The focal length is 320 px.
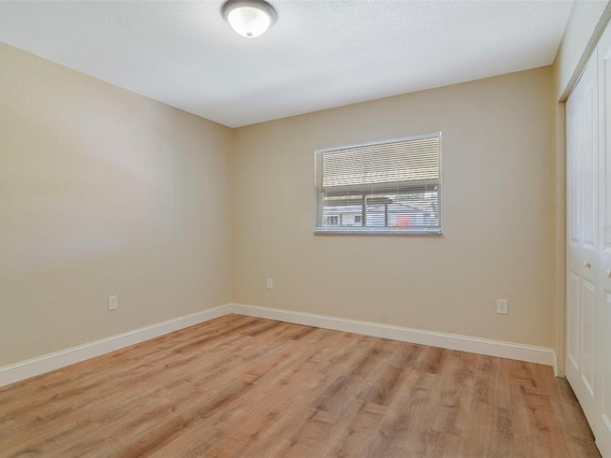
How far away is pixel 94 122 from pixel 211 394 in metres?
2.43

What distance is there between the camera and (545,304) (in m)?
2.65

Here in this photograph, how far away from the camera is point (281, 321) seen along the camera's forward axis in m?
3.84

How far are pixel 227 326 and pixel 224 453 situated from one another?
2.13m

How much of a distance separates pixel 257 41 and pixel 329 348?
101 inches

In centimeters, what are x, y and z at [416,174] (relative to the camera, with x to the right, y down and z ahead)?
(107, -52, 317)

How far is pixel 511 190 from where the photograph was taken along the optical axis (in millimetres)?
2766

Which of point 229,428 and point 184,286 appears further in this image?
point 184,286

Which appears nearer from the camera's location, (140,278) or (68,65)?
(68,65)

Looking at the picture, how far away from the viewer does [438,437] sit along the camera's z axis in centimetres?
172

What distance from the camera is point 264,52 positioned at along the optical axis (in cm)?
241

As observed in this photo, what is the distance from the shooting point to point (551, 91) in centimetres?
262

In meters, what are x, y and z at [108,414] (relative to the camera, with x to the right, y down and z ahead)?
(-1.17, 1.10, 1.89)

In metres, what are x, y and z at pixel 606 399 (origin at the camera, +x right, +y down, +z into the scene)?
(1.37, 0.78, 1.52)

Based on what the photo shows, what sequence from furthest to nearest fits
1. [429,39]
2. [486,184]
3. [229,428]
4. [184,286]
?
[184,286], [486,184], [429,39], [229,428]

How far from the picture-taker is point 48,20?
6.57 feet

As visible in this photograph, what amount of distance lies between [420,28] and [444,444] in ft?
8.05

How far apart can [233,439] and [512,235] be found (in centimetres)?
258

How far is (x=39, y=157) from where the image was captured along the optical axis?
242cm

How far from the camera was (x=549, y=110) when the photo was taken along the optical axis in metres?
2.65

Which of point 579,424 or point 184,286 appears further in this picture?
point 184,286

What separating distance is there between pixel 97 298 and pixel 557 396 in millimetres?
3528

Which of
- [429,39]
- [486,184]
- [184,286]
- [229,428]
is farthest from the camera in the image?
[184,286]
